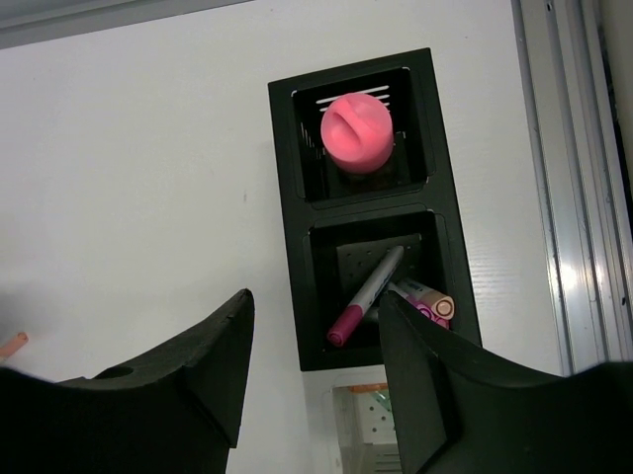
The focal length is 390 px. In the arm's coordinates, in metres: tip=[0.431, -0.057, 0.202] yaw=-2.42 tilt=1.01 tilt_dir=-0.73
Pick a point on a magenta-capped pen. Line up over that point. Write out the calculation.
Magenta-capped pen: pixel (364, 297)
Going straight down, the gripper lands at: (350, 297)
Error right in the picture ≈ 0.009 m
Error up in the picture ≈ 0.000 m
Picture right, in the arm's axes = (cos(yaw), sin(yaw)) = (cos(-2.42), sin(-2.42)) = (-0.751, -0.661)
Picture up, in the arm's axes = (-sin(yaw), cos(yaw)) = (0.661, -0.751)
Move = error right · picture right + error up · picture up = 0.009 · (-0.751, -0.661) + 0.000 · (0.661, -0.751) = (-0.007, -0.006) m
Target = tip + move = (0.431, -0.057) + (-0.007, -0.006) = (0.424, -0.063) m
Distance to move = √((-0.007)² + (-0.006)²) = 0.009 m
Lined up before the move (within 0.02 m)? 0.009 < 0.02, so yes
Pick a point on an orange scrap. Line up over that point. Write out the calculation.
Orange scrap: pixel (12, 342)
Going straight down, the gripper lands at: (350, 297)
Error right in the picture ≈ -0.378 m
Error up in the picture ≈ -0.045 m
Picture right, in the arm's axes = (cos(yaw), sin(yaw)) = (cos(-2.42), sin(-2.42)) = (-0.751, -0.661)
Picture up, in the arm's axes = (-sin(yaw), cos(yaw)) = (0.661, -0.751)
Move = error right · picture right + error up · picture up = -0.378 · (-0.751, -0.661) + (-0.045) · (0.661, -0.751) = (0.254, 0.284) m
Target = tip + move = (0.431, -0.057) + (0.254, 0.284) = (0.685, 0.227) m
Distance to move = √(0.254² + 0.284²) = 0.381 m
Lined up before the move (within 0.02 m)? 0.381 ≥ 0.02, so no
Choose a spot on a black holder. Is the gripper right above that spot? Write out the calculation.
Black holder: pixel (299, 223)
Going straight down, the gripper lands at: (350, 297)
Error right in the picture ≈ -0.028 m
Error up in the picture ≈ 0.046 m
Picture right, in the arm's axes = (cos(yaw), sin(yaw)) = (cos(-2.42), sin(-2.42)) = (-0.751, -0.661)
Picture up, in the arm's axes = (-sin(yaw), cos(yaw)) = (0.661, -0.751)
Move = error right · picture right + error up · picture up = -0.028 · (-0.751, -0.661) + 0.046 · (0.661, -0.751) = (0.051, -0.016) m
Target = tip + move = (0.431, -0.057) + (0.051, -0.016) = (0.482, -0.073) m
Distance to move = √(0.051² + (-0.016)²) = 0.053 m
Lined up (within 0.02 m)? 0.053 ≥ 0.02, so no
